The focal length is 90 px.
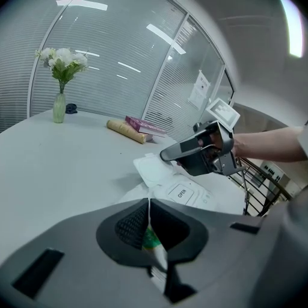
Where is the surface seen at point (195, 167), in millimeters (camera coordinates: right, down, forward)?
(100, 32, 206)

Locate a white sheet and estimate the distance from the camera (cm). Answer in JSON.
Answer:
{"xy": [151, 170], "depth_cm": 16.1}

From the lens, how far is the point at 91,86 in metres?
0.54

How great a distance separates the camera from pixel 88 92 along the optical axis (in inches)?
21.57

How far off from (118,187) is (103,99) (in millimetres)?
810

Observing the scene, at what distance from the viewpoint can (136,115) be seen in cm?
87.9

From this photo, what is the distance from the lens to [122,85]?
0.66 m

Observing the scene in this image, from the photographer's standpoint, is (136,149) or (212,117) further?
(136,149)

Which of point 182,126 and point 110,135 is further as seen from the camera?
point 182,126

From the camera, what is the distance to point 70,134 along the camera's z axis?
23.6 centimetres

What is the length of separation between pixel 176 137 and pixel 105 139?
47.22 inches

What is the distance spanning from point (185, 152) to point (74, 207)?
200mm

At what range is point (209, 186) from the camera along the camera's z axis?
0.966 ft

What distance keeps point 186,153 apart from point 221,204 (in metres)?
0.22

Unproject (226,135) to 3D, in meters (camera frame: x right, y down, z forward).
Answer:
(0.136, -0.034, 0.143)

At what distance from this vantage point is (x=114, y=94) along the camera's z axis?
667 millimetres

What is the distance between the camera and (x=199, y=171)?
8.20 inches

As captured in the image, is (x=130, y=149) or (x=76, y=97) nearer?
(x=130, y=149)
